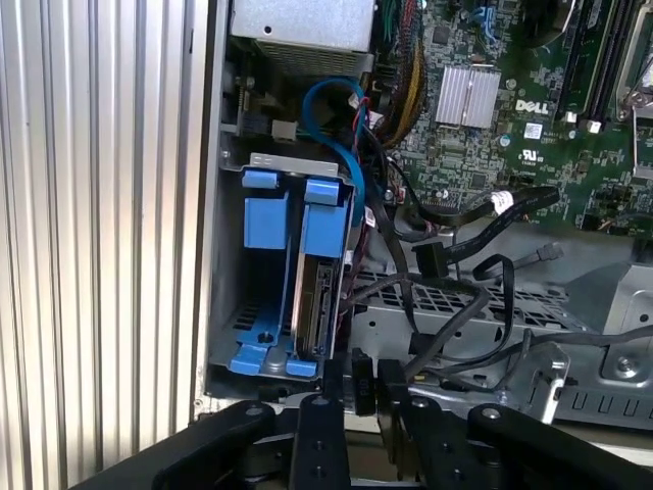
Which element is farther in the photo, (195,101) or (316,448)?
(195,101)

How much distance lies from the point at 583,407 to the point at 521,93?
0.241 m

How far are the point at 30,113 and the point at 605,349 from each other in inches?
19.63

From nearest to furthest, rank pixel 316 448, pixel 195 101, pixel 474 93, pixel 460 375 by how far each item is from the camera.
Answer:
pixel 316 448 < pixel 460 375 < pixel 474 93 < pixel 195 101

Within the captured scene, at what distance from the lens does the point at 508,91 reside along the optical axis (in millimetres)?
314

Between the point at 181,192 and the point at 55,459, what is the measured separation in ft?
1.084

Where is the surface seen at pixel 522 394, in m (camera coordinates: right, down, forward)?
(0.126, 0.093, 0.258)

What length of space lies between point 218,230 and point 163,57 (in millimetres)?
208

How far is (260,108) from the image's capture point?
226 millimetres

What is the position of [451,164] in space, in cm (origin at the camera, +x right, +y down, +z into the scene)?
(10.2, -7.0, 32.9)

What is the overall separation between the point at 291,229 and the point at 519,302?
21.2 cm

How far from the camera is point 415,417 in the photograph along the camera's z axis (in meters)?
0.105

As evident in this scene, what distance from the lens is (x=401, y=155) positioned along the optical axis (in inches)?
12.88

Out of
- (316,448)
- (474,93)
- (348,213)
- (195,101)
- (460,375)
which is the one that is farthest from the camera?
(195,101)

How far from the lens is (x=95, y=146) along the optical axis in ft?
1.163

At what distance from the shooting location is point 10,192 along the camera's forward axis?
36.8 centimetres

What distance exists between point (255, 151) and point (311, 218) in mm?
61

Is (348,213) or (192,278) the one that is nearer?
(348,213)

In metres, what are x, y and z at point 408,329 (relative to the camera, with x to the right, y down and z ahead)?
(0.057, 0.055, 0.282)

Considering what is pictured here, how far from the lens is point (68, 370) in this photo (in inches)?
16.05

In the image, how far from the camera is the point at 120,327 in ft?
1.298

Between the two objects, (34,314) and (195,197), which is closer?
(195,197)

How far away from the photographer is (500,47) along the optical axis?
306 millimetres
